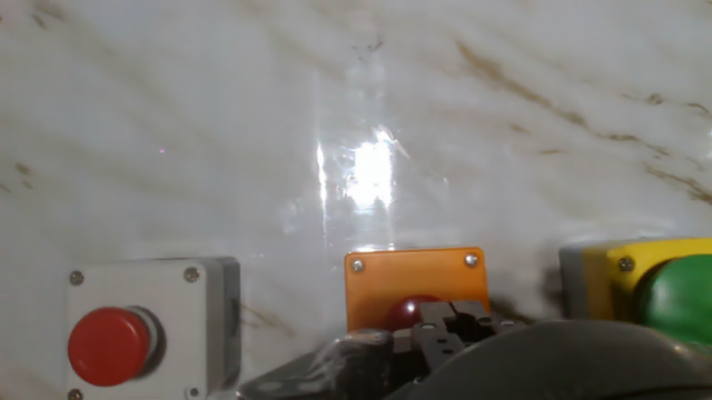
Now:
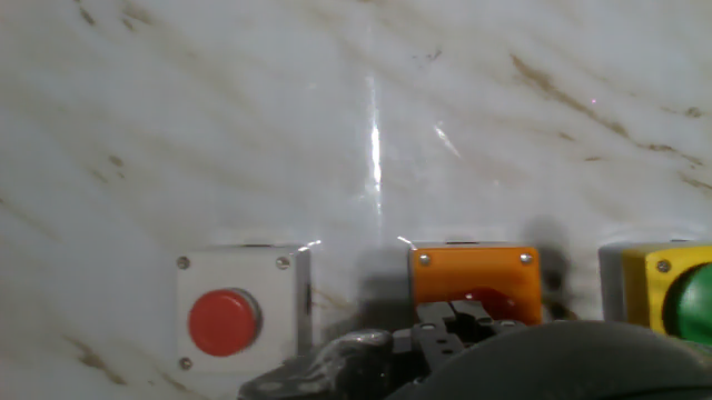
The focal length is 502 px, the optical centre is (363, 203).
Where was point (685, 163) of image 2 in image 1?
[650, 155]
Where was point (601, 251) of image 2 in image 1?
[561, 252]
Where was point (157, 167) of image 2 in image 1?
[67, 174]
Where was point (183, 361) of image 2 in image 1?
[73, 393]
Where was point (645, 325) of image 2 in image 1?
hidden
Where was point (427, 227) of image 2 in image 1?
[371, 233]
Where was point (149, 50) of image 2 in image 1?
[60, 47]
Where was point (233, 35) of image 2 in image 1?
[152, 28]
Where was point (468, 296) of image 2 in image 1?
[406, 305]
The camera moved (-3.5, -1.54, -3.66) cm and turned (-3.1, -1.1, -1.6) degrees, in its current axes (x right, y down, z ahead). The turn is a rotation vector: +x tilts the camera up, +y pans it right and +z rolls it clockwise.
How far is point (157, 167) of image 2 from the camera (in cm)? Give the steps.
Match in image 1: (67, 174)
Lens distortion: small
Without the rotation = (67, 174) rotated by (3.1, 1.1, 1.6) degrees = (80, 139)
Disparity in x = 80 − 157 = -77 px
Pixels from centre = 80 − 363 = -283 px
Depth = (focal length × move right − pixels from centre × move ahead) ÷ disparity = (502 × (-3.5) − (-283) × (-3.66)) ÷ (-77) = (-1757 − 1035.78) ÷ (-77) = -2792.78 ÷ (-77) = 36.3 cm
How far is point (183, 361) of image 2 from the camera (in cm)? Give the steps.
Match in image 1: (73, 393)
Lens distortion: small
Without the rotation = (73, 393) rotated by (3.1, 1.1, 1.6) degrees = (86, 353)
Disparity in x = 86 − 183 = -97 px
Pixels from centre = 86 − 363 = -277 px
Depth = (focal length × move right − pixels from centre × move ahead) ÷ disparity = (502 × (-3.5) − (-277) × (-3.66)) ÷ (-97) = (-1757 − 1013.82) ÷ (-97) = -2770.82 ÷ (-97) = 28.6 cm
